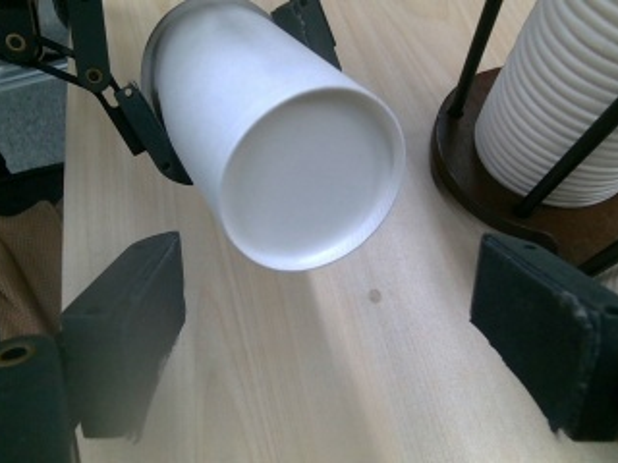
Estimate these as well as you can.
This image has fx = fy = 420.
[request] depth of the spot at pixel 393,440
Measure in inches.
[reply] It's 6.8 in away.
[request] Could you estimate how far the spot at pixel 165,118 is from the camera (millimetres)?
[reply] Roughly 136 mm.
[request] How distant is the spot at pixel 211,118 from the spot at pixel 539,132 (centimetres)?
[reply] It's about 13.5 cm.
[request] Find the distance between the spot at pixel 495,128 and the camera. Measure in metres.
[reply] About 0.198 m.
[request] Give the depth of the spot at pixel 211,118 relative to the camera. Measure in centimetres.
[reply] Looks like 10.7 cm.
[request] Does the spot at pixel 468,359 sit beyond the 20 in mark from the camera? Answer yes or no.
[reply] no
